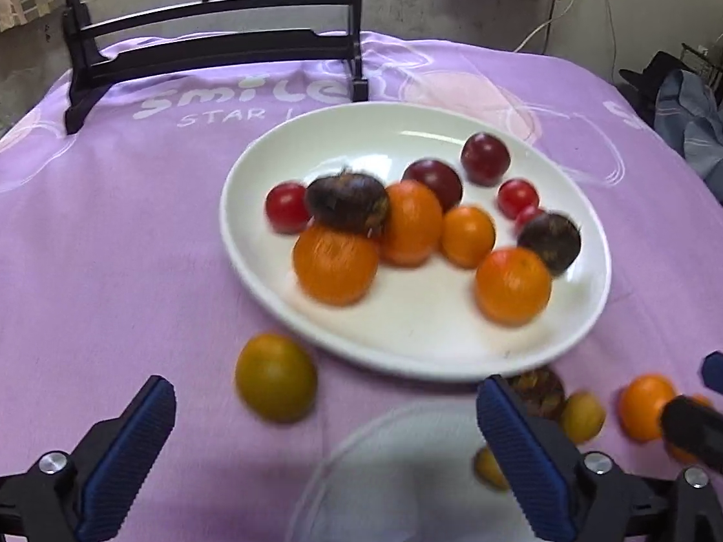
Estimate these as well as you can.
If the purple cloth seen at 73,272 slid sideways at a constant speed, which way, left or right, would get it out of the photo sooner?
Left.
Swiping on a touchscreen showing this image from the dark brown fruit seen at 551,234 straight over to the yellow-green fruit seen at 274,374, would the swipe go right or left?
Left.
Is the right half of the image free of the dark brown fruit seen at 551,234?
No.
